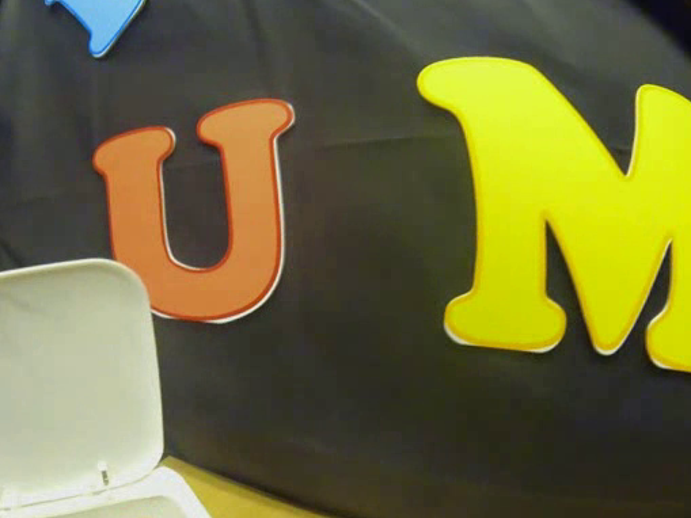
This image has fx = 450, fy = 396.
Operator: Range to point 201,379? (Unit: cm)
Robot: That's 54.9 cm.
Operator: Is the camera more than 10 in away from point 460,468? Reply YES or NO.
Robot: YES
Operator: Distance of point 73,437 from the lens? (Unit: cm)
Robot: It's about 23.5 cm away.
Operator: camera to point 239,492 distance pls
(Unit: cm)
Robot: I'd say 59.6 cm.
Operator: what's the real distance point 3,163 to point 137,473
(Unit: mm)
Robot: About 736 mm.
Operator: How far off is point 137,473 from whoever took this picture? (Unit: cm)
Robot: Its depth is about 27.2 cm.
